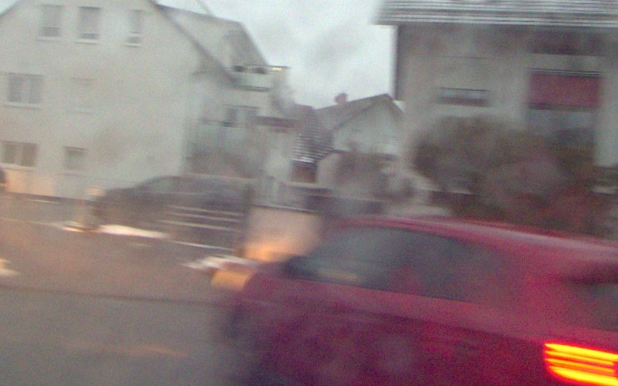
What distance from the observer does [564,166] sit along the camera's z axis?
48.8ft

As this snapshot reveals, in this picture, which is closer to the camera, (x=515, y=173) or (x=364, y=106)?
(x=515, y=173)

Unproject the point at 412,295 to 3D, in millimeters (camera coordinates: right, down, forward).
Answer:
(590, 569, 3903)

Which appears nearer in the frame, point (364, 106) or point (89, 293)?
point (89, 293)

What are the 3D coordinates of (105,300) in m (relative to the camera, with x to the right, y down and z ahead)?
(-2.63, 1.33, 8.50)

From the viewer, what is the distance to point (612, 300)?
128 inches

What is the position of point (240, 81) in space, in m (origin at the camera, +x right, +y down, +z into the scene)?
(-3.22, -5.02, 31.41)

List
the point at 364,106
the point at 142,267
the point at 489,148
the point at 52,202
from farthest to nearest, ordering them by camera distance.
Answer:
the point at 364,106
the point at 52,202
the point at 489,148
the point at 142,267

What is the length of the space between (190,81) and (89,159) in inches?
212

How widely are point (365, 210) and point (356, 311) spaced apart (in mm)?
15600

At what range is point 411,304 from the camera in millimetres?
3902

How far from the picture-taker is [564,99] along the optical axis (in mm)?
18600

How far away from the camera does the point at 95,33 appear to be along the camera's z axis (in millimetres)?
28509

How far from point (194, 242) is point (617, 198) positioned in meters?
10.1

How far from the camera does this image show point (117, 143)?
1105 inches

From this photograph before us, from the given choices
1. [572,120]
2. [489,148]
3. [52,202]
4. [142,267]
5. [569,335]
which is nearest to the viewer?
[569,335]

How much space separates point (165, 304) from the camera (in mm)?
9005

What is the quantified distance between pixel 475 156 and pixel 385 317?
1045 centimetres

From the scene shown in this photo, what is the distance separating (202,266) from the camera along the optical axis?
41.3 feet

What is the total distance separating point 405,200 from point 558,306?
1602 centimetres

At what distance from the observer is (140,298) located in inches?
358

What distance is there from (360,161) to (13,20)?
795 inches
